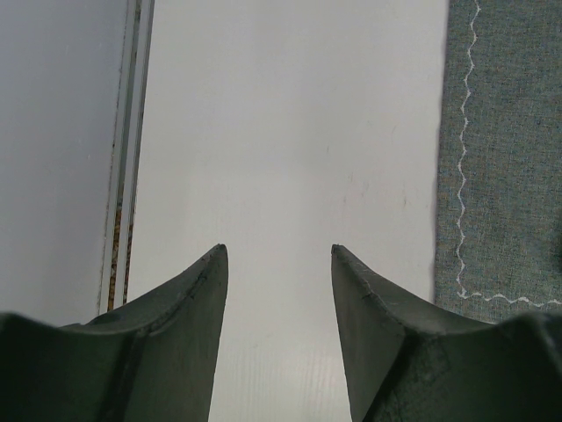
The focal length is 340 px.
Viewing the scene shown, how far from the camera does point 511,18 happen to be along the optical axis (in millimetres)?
271

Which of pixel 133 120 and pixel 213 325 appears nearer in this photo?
pixel 213 325

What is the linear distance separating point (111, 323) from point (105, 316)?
0.010 m

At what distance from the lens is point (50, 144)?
0.323 meters

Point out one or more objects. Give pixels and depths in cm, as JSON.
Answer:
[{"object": "aluminium rail", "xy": [132, 132], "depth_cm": 37.6}]

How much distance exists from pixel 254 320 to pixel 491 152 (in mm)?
245

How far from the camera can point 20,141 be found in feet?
0.970

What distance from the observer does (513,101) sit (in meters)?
0.268

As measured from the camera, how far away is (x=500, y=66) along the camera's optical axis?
27.2cm

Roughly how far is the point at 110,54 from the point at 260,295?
1.038 ft

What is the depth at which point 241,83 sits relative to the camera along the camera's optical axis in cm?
32.0

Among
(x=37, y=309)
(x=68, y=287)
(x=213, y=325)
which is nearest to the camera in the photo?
(x=213, y=325)

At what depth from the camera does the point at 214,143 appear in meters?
0.324

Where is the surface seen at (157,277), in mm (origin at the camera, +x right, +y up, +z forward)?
(-123, -64, 333)

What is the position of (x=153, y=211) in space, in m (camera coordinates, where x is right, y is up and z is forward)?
(-0.128, 0.000, 0.336)

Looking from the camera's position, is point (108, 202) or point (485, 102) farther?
point (108, 202)

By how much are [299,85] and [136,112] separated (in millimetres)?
188

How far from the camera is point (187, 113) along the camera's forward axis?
1.086ft
